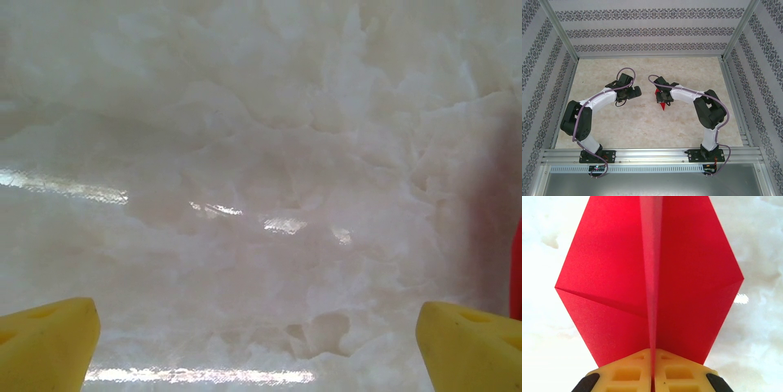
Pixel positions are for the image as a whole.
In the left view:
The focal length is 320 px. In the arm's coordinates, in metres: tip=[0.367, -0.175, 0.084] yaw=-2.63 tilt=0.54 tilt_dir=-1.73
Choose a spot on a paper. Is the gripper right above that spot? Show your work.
Paper: at (516, 274)
Spot straight below the gripper: (207, 260)
Offset right in the picture ≈ 0.180 m
Offset up in the picture ≈ -0.014 m
Picture right, in the arm's axes = (cos(yaw), sin(yaw)) = (cos(-2.63), sin(-2.63)) = (-0.872, -0.490)
Picture up, in the arm's axes = (-sin(yaw), cos(yaw)) = (0.490, -0.872)
Move = offset right × picture right + offset up × picture up = 0.180 × (-0.872, -0.490) + (-0.014) × (0.490, -0.872) = (-0.164, -0.076) m
Target = tip + move = (0.367, -0.175) + (-0.164, -0.076) = (0.203, -0.251) m
Length of the move = √((-0.164)² + (-0.076)²) = 0.181 m
Lined up (within 0.02 m)? 0.181 ≥ 0.02, so no
